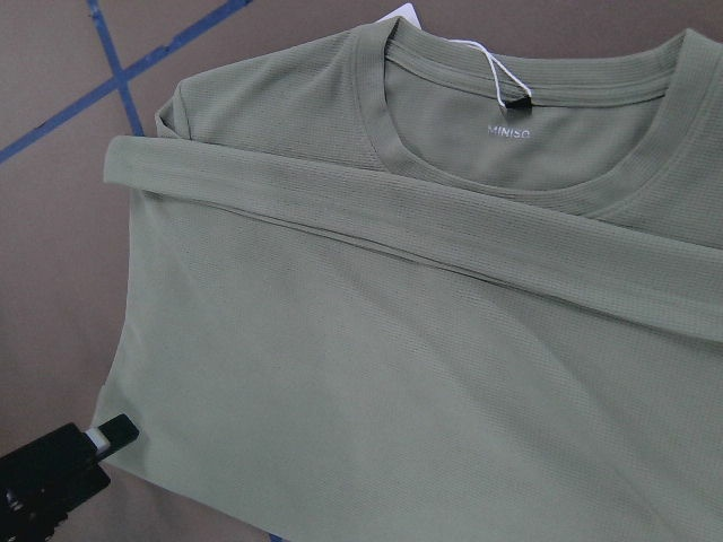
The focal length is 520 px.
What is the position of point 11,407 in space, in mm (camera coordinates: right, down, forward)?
(-322, 127, 478)

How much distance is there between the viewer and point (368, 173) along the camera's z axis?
0.340 m

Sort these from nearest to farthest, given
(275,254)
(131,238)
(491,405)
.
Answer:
1. (491,405)
2. (275,254)
3. (131,238)

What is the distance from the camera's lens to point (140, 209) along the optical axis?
40.7cm

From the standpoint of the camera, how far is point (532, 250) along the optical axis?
312mm

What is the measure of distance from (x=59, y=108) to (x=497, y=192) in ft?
1.164

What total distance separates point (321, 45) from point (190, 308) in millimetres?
214

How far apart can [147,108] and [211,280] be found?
0.140 m

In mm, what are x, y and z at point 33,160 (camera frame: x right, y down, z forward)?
(-276, -91, 436)

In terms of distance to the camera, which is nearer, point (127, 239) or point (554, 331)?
point (554, 331)

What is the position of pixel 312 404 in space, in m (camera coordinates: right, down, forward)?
(-0.036, 0.096, 0.370)

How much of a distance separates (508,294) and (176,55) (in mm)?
290

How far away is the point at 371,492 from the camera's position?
358 millimetres

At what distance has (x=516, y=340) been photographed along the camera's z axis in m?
0.320

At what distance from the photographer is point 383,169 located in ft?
1.108

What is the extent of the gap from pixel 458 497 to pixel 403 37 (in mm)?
295

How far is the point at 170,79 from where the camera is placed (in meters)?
0.386

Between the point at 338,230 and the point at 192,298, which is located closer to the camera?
the point at 338,230

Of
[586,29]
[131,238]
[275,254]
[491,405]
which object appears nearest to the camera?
[586,29]

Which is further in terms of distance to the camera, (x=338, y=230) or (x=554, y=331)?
(x=338, y=230)

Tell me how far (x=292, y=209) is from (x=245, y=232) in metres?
0.041

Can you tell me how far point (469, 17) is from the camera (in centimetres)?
31.4

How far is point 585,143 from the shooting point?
0.298 m
